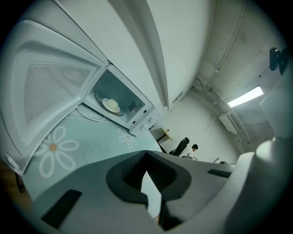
Next: the spot at pixel 183,77 or the dish near 111,105, which is closer to the camera?
=> The dish near 111,105, I think.
Estimate the camera's range to the spot at pixel 123,138. Round it.
=> Maybe 0.4 metres.
Depth of the spot at pixel 205,125 from the viewer? Round it.
=> It's roughly 2.6 metres from the lens.
